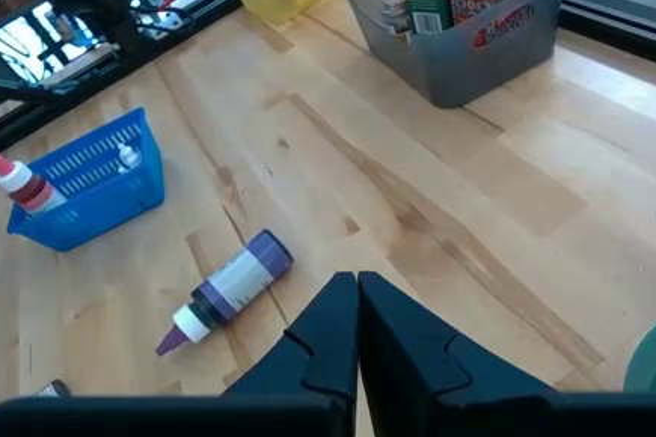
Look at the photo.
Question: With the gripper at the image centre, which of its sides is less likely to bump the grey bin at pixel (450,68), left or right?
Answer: Left.

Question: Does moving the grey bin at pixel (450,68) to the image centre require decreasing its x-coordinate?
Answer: Yes.

